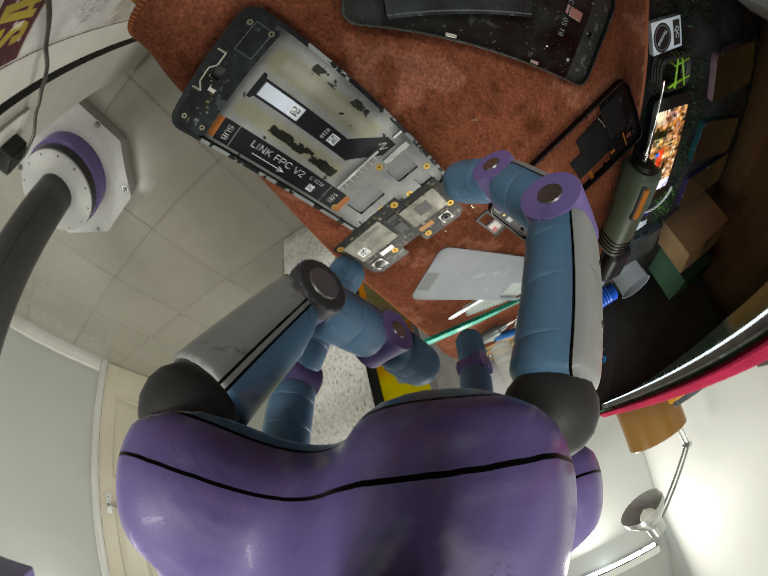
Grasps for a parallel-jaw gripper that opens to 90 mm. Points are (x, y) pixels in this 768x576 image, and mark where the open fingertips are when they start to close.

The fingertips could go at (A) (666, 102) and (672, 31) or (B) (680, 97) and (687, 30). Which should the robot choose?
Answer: A

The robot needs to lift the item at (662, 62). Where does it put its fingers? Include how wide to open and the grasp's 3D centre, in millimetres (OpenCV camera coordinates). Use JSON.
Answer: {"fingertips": [[667, 95], [671, 40]], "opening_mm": 56, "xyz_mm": [237, -182, 115]}

